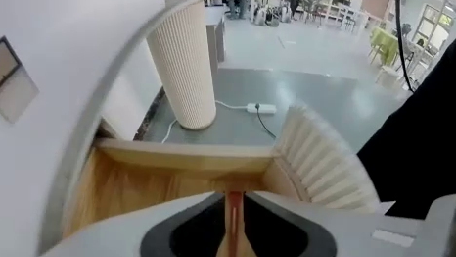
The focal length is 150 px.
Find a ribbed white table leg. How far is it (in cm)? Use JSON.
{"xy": [178, 44], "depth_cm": 54.5}
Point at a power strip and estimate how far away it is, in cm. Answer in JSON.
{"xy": [251, 107], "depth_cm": 108.0}
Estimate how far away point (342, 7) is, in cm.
361.7
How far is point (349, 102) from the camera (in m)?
1.09
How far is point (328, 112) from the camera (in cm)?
103.1
